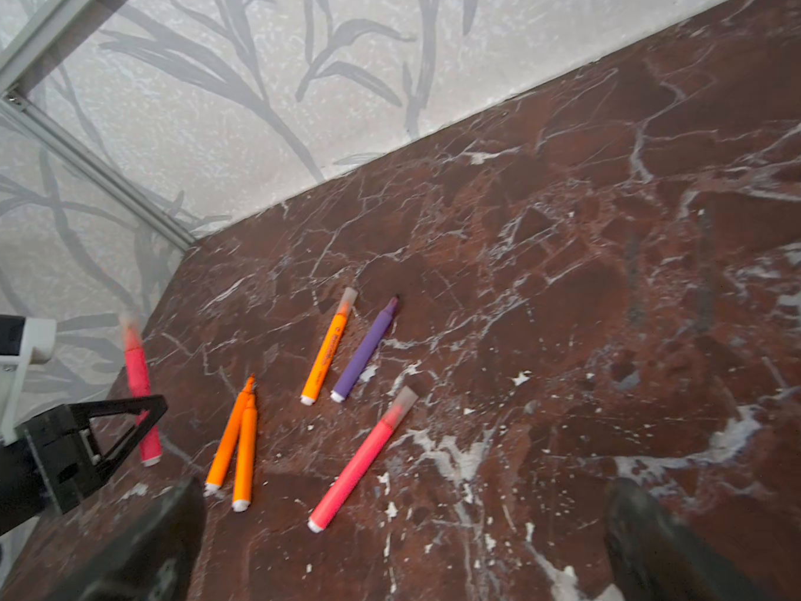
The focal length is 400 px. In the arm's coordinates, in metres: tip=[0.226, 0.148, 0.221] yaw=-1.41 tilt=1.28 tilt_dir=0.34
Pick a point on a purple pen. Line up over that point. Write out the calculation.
Purple pen: at (365, 351)
Where the gripper would land: (593, 597)
Gap right in the picture ~ -0.159 m
Gap up in the picture ~ 0.199 m
Picture right, in the arm's axes = (cos(yaw), sin(yaw)) = (cos(-1.41), sin(-1.41)) = (0.160, -0.987)
Picture up, in the arm's axes = (-sin(yaw), cos(yaw)) = (0.987, 0.160)
Move = gap right * picture right + gap up * picture up = -0.159 * (0.160, -0.987) + 0.199 * (0.987, 0.160) = (0.171, 0.189) m
Goal = tip + move = (0.226, 0.148) + (0.171, 0.189) = (0.397, 0.337) m
Distance to move = sqrt(0.171**2 + 0.189**2) = 0.255 m
Already lined up (within 0.02 m)? 0.255 >= 0.02, so no
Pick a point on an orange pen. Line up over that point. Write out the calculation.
Orange pen: at (334, 334)
Where the gripper would land: (593, 597)
Gap right in the picture ~ -0.203 m
Gap up in the picture ~ 0.234 m
Picture right, in the arm's axes = (cos(yaw), sin(yaw)) = (cos(-1.41), sin(-1.41)) = (0.160, -0.987)
Picture up, in the arm's axes = (-sin(yaw), cos(yaw)) = (0.987, 0.160)
Move = gap right * picture right + gap up * picture up = -0.203 * (0.160, -0.987) + 0.234 * (0.987, 0.160) = (0.198, 0.238) m
Goal = tip + move = (0.226, 0.148) + (0.198, 0.238) = (0.424, 0.386) m
Distance to move = sqrt(0.198**2 + 0.238**2) = 0.310 m
Already lined up (within 0.02 m)? 0.310 >= 0.02, so no
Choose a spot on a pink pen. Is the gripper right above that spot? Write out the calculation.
Pink pen: at (373, 445)
Where the gripper would land: (593, 597)
Gap right in the picture ~ -0.145 m
Gap up in the picture ~ 0.106 m
Picture right, in the arm's axes = (cos(yaw), sin(yaw)) = (cos(-1.41), sin(-1.41)) = (0.160, -0.987)
Picture up, in the arm's axes = (-sin(yaw), cos(yaw)) = (0.987, 0.160)
Move = gap right * picture right + gap up * picture up = -0.145 * (0.160, -0.987) + 0.106 * (0.987, 0.160) = (0.081, 0.160) m
Goal = tip + move = (0.226, 0.148) + (0.081, 0.160) = (0.307, 0.308) m
Distance to move = sqrt(0.081**2 + 0.160**2) = 0.179 m
Lined up (within 0.02 m)? 0.179 >= 0.02, so no
